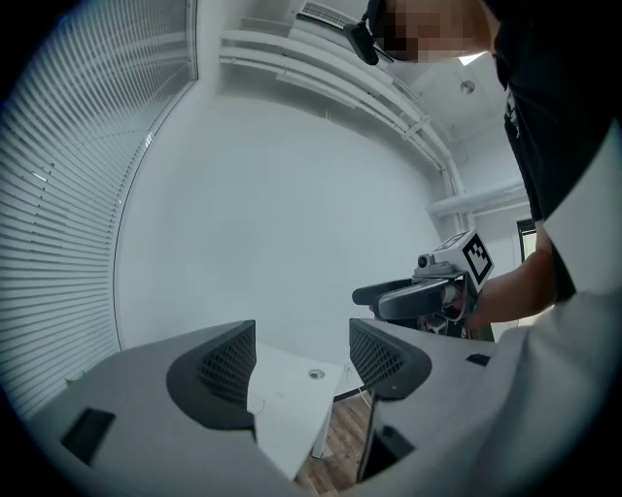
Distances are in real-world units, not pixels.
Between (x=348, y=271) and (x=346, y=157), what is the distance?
1.092 m

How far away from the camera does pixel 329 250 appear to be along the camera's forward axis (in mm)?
1075

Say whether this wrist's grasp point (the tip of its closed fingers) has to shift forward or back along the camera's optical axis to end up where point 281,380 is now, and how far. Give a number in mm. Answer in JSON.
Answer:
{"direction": "forward", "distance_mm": 314}

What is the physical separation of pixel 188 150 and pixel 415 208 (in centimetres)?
243.9

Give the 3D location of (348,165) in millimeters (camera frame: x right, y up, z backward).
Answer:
(369, 804, -1280)

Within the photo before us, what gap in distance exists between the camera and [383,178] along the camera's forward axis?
1467 mm

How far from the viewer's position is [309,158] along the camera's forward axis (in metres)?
1.124

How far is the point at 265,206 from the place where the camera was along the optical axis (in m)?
0.935

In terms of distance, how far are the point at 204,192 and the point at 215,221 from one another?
8.48 inches

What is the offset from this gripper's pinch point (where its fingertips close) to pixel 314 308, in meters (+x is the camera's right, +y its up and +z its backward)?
(0.021, -0.357, -0.854)

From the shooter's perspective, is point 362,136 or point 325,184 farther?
point 362,136

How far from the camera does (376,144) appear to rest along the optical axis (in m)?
1.534

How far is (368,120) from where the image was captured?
157.4 centimetres

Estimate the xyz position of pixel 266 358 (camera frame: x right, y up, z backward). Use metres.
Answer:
(-0.195, -0.498, -0.556)

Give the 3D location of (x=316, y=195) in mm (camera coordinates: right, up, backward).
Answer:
(48, 412, -1097)

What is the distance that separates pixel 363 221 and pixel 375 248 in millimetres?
268

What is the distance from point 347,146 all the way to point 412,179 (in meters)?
1.173

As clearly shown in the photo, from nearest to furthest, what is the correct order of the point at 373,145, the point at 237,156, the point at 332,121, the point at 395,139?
the point at 237,156 → the point at 332,121 → the point at 373,145 → the point at 395,139

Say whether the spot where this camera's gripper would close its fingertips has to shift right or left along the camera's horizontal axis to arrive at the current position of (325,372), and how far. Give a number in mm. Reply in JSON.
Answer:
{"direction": "right", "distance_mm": 51}

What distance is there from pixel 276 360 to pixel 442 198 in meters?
3.002

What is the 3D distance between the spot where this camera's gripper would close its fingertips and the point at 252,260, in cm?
83.3

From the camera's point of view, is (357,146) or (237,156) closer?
(237,156)

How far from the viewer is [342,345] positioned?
997 mm

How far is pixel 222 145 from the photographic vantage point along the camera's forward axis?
2.799 feet

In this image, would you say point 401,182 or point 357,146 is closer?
point 357,146

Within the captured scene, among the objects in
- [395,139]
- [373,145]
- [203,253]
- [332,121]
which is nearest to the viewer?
[203,253]

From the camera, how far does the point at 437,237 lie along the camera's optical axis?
1840 mm
